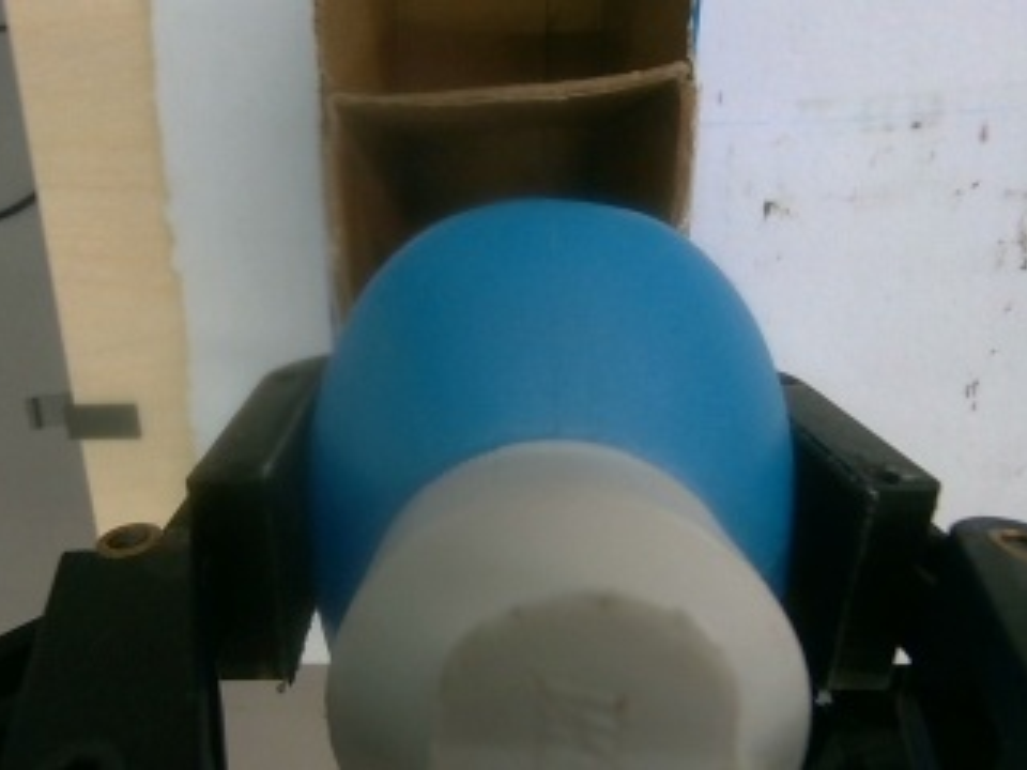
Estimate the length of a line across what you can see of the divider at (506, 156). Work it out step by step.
True span ≈ 10.0 cm
Edge pixels: (324, 163), (693, 150)
Span in the image = √((693 − 324)² + (163 − 150)²) = 369 px
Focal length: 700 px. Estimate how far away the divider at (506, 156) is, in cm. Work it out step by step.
Depth = focal length × true span ÷ span in the image = 700 × 10.0 ÷ 369 = 19.0 cm
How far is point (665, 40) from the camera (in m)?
0.203
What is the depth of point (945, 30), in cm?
32.0
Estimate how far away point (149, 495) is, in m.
0.428
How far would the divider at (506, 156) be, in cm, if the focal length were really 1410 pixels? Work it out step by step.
Depth = focal length × true span ÷ span in the image = 1410 × 10.0 ÷ 369 = 38.2 cm
